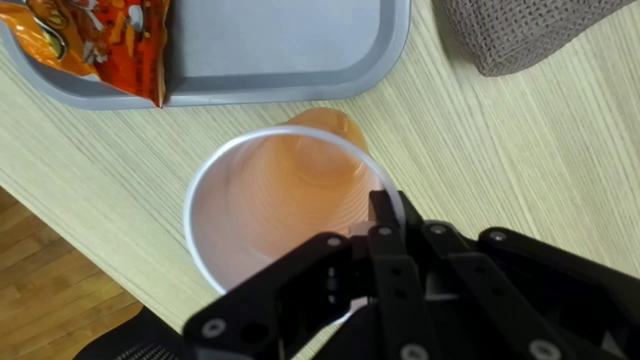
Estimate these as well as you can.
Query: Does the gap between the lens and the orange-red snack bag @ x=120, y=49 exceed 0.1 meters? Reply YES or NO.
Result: YES
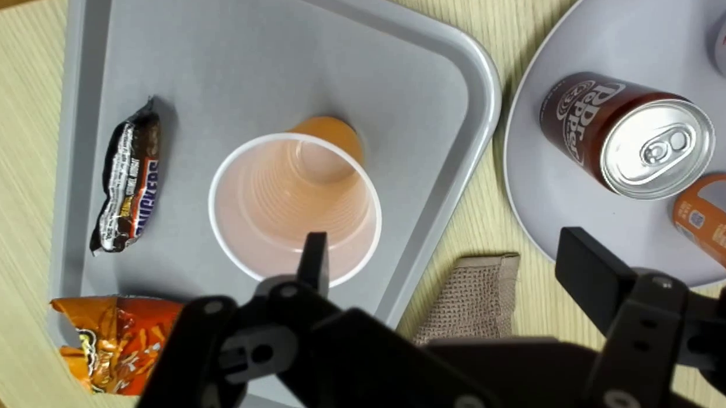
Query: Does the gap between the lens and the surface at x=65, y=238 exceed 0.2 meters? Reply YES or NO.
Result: YES
